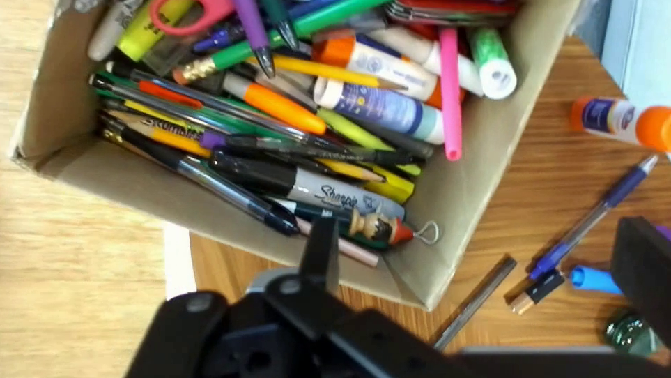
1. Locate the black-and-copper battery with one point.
(538, 291)
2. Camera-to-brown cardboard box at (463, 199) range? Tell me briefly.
30.2 centimeters.
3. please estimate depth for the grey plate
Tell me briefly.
This photo doesn't show any grey plate.
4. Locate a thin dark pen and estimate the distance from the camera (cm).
(477, 301), 41.2 centimeters
